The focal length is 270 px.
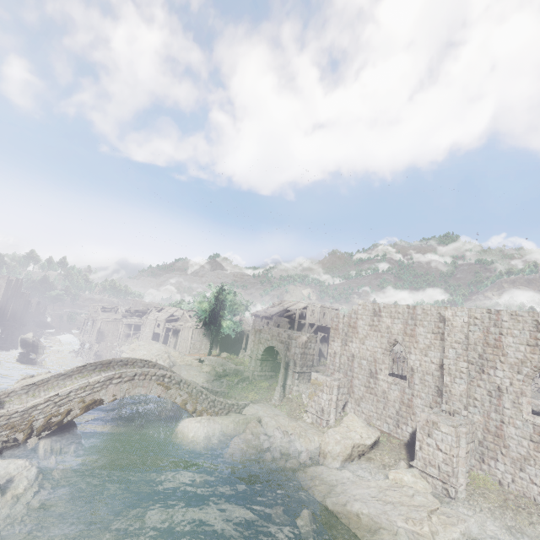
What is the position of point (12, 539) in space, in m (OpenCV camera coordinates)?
(-9.71, 10.16, 10.17)

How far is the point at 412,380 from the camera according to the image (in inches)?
778

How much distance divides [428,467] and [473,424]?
3.91 meters

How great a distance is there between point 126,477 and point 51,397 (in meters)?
6.16

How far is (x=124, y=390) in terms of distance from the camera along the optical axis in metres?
17.8

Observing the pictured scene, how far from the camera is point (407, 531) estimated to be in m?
11.8

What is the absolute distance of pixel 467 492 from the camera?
48.1ft

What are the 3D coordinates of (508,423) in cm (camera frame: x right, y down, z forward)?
(1357, 877, 1538)

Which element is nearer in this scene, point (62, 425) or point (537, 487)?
point (537, 487)

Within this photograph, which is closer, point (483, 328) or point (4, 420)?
point (4, 420)

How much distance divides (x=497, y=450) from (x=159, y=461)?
20116mm

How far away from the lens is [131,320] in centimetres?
7306

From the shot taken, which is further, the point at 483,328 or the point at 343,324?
the point at 343,324

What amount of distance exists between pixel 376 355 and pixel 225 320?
1370 inches

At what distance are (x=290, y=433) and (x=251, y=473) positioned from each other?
16.4ft

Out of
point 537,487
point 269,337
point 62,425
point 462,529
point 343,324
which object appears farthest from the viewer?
point 269,337

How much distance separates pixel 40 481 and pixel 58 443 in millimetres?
3092

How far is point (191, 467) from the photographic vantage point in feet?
54.4

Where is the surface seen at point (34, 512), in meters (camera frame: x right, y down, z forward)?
(-10.09, 10.37, 11.55)

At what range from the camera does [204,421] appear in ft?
67.0

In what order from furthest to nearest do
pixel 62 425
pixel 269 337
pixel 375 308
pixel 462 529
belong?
pixel 269 337 > pixel 375 308 > pixel 62 425 > pixel 462 529

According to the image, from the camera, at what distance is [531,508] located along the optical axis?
13602 millimetres

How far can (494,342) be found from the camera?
1670cm
